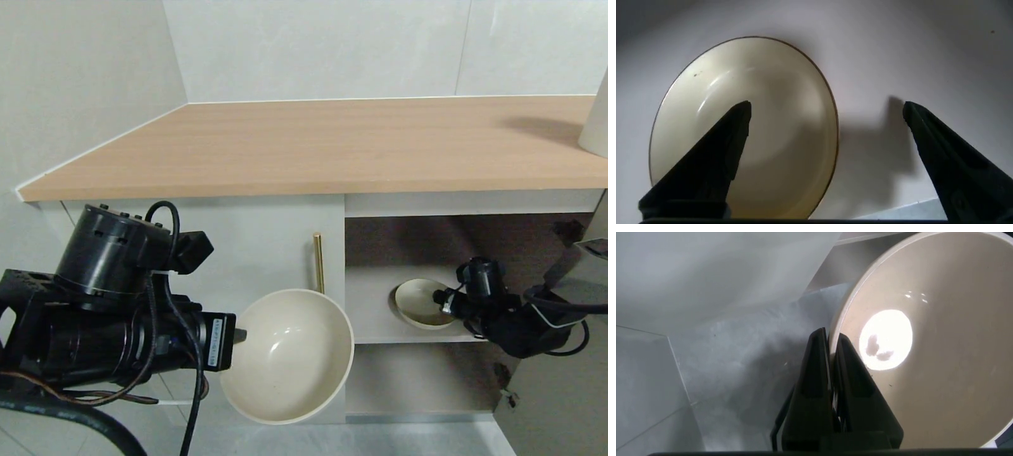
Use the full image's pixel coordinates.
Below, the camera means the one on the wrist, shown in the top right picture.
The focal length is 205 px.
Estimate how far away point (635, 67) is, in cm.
25.5
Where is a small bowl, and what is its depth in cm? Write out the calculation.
Pixel: (758, 118)
Endpoints: (667, 94), (835, 158)
Size in pixels = sqrt((835 - 667)^2 + (158 - 94)^2) = 180 px
Real size ≈ 14.7 cm
Depth = focal length * real size / size in pixels = 205 * 14.7 / 180 = 16.7 cm
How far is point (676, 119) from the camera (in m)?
0.172
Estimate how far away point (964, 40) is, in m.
0.154
